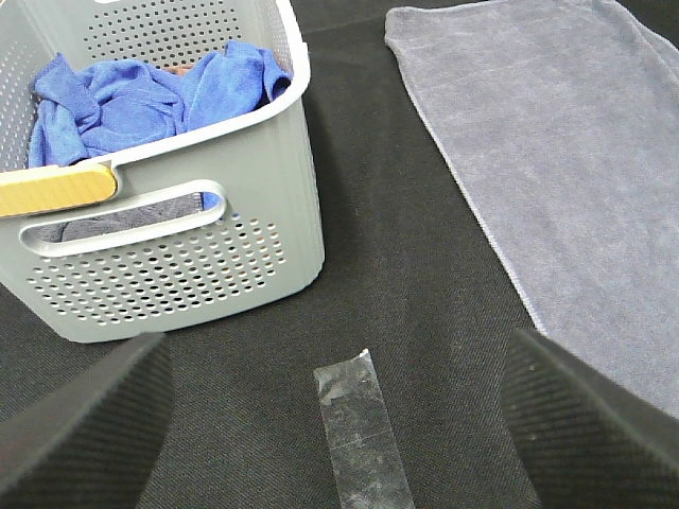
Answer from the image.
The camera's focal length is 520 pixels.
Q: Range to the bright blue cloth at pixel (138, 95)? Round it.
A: 52 centimeters.
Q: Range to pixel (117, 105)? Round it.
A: 51 centimeters.
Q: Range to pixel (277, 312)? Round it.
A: 43 centimeters.
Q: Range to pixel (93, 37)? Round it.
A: 58 centimeters.
